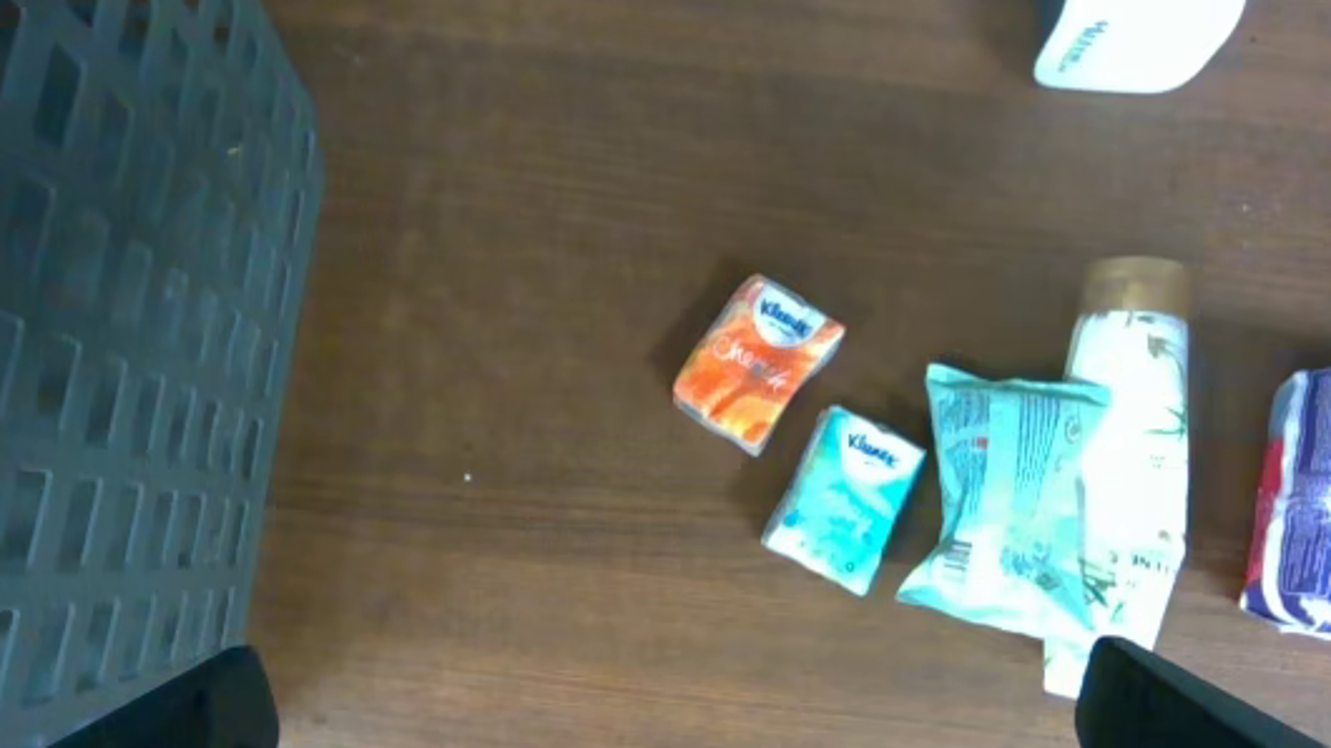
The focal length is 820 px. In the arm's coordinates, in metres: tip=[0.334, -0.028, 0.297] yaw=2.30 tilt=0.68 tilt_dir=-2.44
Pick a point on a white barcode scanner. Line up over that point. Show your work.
White barcode scanner: at (1141, 6)
Where the gripper would land: (663, 611)
Offset right in the image ≈ 0.233 m
Offset up in the image ≈ 0.294 m
Image right, in the arm's axes = (cos(yaw), sin(yaw)) = (cos(2.30), sin(2.30)) = (-0.666, 0.746)
Image up, in the arm's axes = (-sin(yaw), cos(yaw)) = (-0.746, -0.666)
Move = offset right × image right + offset up × image up = 0.233 × (-0.666, 0.746) + 0.294 × (-0.746, -0.666) = (-0.375, -0.022) m
New position = tip + move = (0.334, -0.028) + (-0.375, -0.022) = (-0.041, -0.050) m
Length of the move = √((-0.375)² + (-0.022)²) = 0.376 m
Lined up already (within 0.02 m)? 0.376 ≥ 0.02, so no
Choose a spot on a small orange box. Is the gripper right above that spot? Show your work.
Small orange box: at (767, 347)
Where the gripper would land: (663, 611)
Offset right in the image ≈ 0.048 m
Offset up in the image ≈ 0.125 m
Image right, in the arm's axes = (cos(yaw), sin(yaw)) = (cos(2.30), sin(2.30)) = (-0.666, 0.746)
Image up, in the arm's axes = (-sin(yaw), cos(yaw)) = (-0.746, -0.666)
Move = offset right × image right + offset up × image up = 0.048 × (-0.666, 0.746) + 0.125 × (-0.746, -0.666) = (-0.125, -0.047) m
New position = tip + move = (0.334, -0.028) + (-0.125, -0.047) = (0.209, -0.075) m
Length of the move = √((-0.125)² + (-0.047)²) = 0.134 m
Lined up (within 0.02 m)? 0.134 ≥ 0.02, so no
